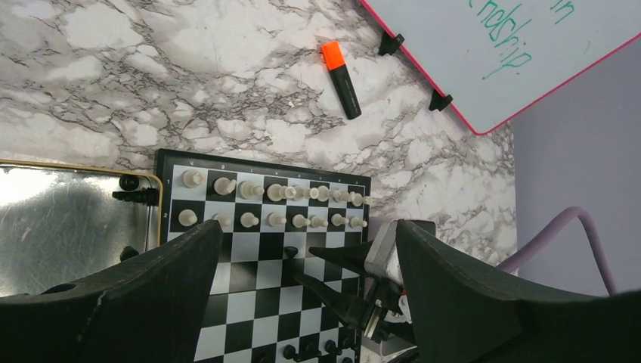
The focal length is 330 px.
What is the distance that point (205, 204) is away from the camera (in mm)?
327

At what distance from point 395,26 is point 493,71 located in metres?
0.194

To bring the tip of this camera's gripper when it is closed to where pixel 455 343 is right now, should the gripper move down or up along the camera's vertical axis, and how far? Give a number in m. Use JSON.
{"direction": "down", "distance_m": 0.022}

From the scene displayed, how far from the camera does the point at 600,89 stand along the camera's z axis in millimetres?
686

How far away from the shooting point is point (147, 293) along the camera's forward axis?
84 mm

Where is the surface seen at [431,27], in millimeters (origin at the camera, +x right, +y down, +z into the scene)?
(161, -235, 484)

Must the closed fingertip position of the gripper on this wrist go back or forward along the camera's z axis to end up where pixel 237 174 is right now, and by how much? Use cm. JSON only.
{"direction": "forward", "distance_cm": 19.9}

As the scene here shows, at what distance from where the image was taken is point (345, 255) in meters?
0.324

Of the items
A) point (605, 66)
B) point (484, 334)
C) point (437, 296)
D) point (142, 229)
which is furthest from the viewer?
point (605, 66)

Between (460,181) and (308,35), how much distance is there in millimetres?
413

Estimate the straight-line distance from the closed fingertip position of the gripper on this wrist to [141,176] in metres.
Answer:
0.221

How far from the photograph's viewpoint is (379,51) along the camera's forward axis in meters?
0.502

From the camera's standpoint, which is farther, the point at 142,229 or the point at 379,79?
the point at 379,79

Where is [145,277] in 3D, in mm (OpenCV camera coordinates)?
(-46, 24, 84)

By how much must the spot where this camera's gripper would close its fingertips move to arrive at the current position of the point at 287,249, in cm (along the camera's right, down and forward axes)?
(-3.5, 5.6, 23.5)

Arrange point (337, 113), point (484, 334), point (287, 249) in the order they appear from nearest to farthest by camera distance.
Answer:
point (484, 334) < point (287, 249) < point (337, 113)

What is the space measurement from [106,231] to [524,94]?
656mm

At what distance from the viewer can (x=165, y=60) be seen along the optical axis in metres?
0.320

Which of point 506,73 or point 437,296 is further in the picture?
point 506,73

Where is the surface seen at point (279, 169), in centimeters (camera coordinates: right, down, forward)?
(-5.1, -1.8, 38.0)

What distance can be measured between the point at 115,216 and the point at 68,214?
34mm

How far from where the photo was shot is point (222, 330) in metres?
0.339

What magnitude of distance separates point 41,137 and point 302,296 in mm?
301

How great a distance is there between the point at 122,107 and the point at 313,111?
218 mm

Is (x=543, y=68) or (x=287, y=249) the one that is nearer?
(x=287, y=249)

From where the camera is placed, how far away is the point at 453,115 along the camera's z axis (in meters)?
0.631

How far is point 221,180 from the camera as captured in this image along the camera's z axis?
13.00 inches
